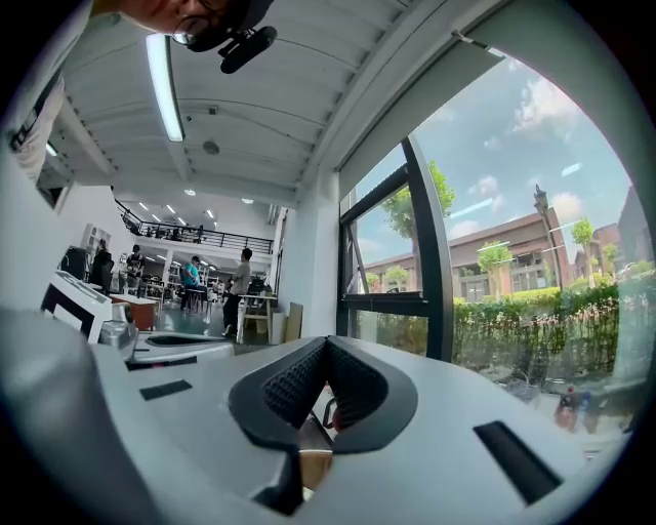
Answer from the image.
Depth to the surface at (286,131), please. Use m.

Approximately 1.48 m.

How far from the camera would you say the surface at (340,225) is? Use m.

Approximately 1.61 m.

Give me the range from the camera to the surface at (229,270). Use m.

Approximately 6.97 m.

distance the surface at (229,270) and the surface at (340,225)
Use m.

Approximately 7.39 m.

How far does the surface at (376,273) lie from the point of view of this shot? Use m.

Approximately 1.14 m.

